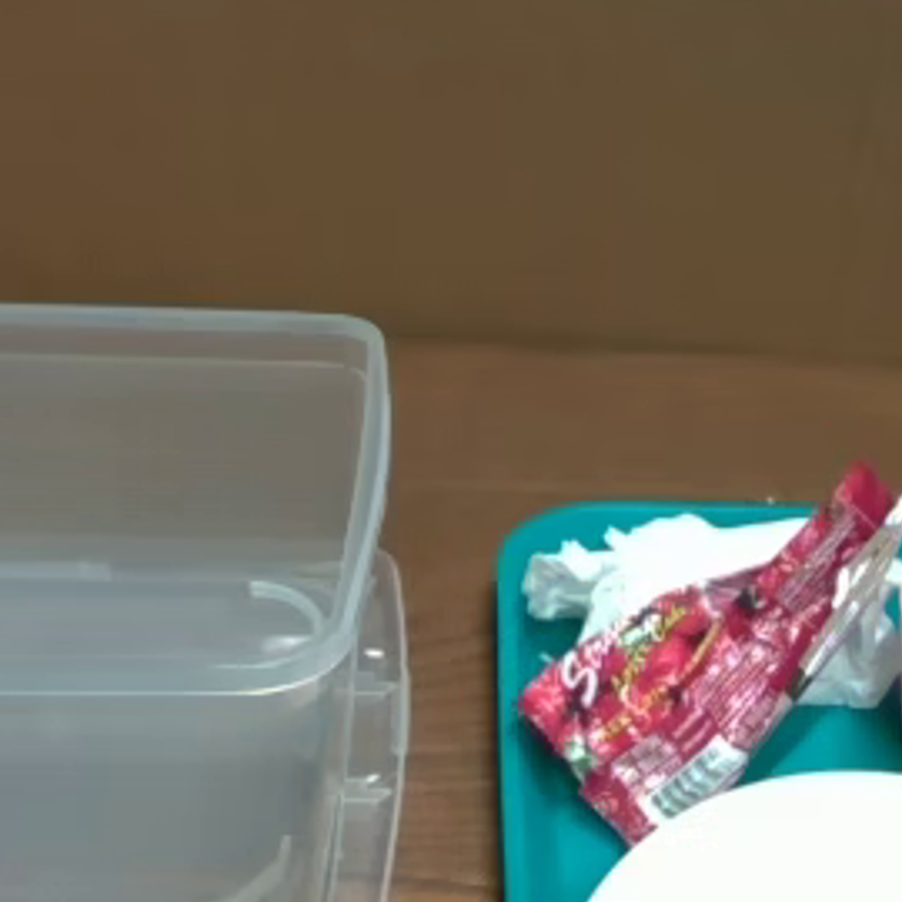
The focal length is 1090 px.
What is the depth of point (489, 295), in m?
0.609
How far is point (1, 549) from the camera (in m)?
0.401
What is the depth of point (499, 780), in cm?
33.1
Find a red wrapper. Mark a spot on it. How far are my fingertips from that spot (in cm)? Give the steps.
Where the fingertips would meet: pixel (497, 875), depth ≈ 9.5 cm
Red wrapper: pixel (663, 699), depth ≈ 31.7 cm
Ahead = object depth - fingertip depth = 31.7 - 9.5 = 22.2 cm
Right of the fingertips ≈ 4.6 cm
Down from the fingertips ≈ 2.7 cm
Total distance = sqrt(ahead^2 + right^2 + down^2) = sqrt(22.2^2 + 4.6^2 + 2.7^2) = 22.8 cm
